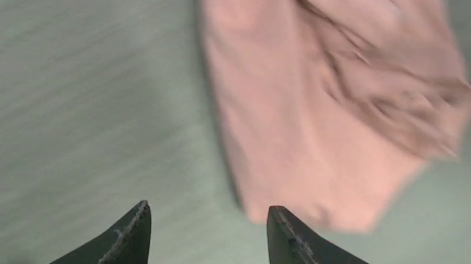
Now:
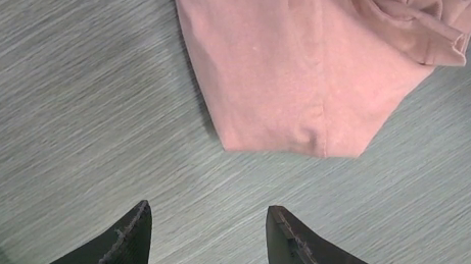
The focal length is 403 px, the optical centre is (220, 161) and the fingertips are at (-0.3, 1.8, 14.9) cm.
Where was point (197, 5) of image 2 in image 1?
[231, 106]
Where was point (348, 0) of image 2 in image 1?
[353, 103]
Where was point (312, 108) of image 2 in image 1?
[323, 190]
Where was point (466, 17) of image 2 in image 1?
[455, 119]
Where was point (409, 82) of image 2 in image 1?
[406, 171]
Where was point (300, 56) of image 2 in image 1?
[314, 149]
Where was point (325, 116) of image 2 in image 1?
[334, 197]
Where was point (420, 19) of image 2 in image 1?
[414, 121]
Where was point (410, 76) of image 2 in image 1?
[407, 167]
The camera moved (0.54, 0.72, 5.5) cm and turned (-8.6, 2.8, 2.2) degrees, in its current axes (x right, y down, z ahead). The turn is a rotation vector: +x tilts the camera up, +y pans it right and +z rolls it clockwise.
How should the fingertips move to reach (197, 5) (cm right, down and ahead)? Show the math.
Same point in image 1: (231, 106)
Lens distortion: small
With the camera's turn undone = (231, 106) rotated by (8.6, -2.8, -2.2) degrees = (208, 43)
Disparity in y = 43 − 5 = 38 px
Pixels from centre = 43 − 161 = -118 px
Depth = (focal length × move down − pixels from centre × move ahead) ÷ disparity = (403 × 0.72 − (-118) × 5.5) ÷ 38 = (290.16 − (-649)) ÷ 38 = 939.16 ÷ 38 = 24.7 cm
Right of the camera = (x − centre x) × depth ÷ focal length = (197 − 220) × 24.7 ÷ 403 = -1.4 cm
Down from the camera = (y − centre y) × depth ÷ focal length = (5 − 161) × 24.7 ÷ 403 = -9.6 cm
From the fingertips = (right, down, depth) − fingertips = (-1.4, -9.6, 24.7) − (-0.3, 1.8, 14.9) = (-1.1, -11.4, 9.8) cm
Between the fingers? no
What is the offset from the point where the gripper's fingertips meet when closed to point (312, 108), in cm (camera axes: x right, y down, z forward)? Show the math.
Same point in image 1: (323, 190)
Lens distortion: small
With the camera's turn undone = (323, 190) rotated by (8.6, -2.8, -2.2) degrees = (302, 126)
Disparity in y = 126 − 108 = 18 px
Pixels from centre = 126 − 161 = -35 px
Depth = (focal length × move down − pixels from centre × move ahead) ÷ disparity = (403 × 0.72 − (-35) × 5.5) ÷ 18 = (290.16 − (-192.5)) ÷ 18 = 482.66 ÷ 18 = 26.8 cm
Right of the camera = (x − centre x) × depth ÷ focal length = (312 − 220) × 26.8 ÷ 403 = 6.1 cm
Down from the camera = (y − centre y) × depth ÷ focal length = (108 − 161) × 26.8 ÷ 403 = -3.5 cm
From the fingertips = (right, down, depth) − fingertips = (6.1, -3.5, 26.8) − (-0.3, 1.8, 14.9) = (6.4, -5.3, 11.9) cm
Between the fingers? no
